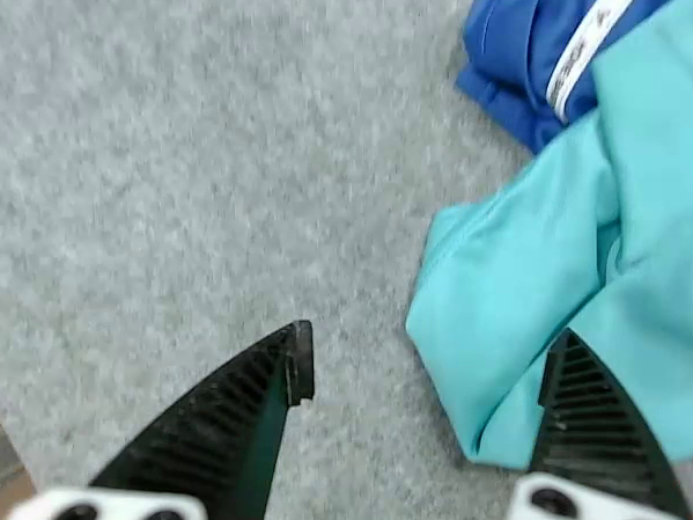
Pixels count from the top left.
Operator: Distance of the spot at pixel (585,19) from the lens?
Robot: 20.2 cm
Operator: Which one is farther, camera-wise: the spot at pixel (194,266) or the spot at pixel (602,176)?
Robot: the spot at pixel (194,266)
Operator: How far is the spot at pixel (222,174) from me, looking through this camera?
Robot: 23.6 cm
Operator: camera to the spot at pixel (78,133) distance pls
Robot: 23.6 cm
